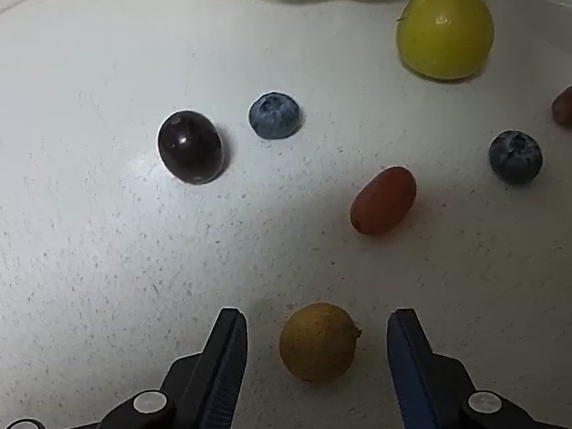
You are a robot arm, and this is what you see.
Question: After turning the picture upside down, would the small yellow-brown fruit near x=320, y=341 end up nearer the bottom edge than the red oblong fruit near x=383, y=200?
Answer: no

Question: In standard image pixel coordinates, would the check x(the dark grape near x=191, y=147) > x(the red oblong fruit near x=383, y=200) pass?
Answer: no

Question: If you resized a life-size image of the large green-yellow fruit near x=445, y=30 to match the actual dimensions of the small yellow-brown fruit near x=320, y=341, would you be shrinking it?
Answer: yes

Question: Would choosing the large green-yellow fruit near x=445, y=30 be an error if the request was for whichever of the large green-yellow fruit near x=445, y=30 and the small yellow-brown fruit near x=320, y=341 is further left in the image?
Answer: yes

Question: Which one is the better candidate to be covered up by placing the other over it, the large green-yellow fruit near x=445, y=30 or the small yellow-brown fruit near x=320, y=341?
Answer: the small yellow-brown fruit

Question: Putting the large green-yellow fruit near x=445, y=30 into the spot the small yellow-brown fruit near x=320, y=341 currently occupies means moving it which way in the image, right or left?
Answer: left

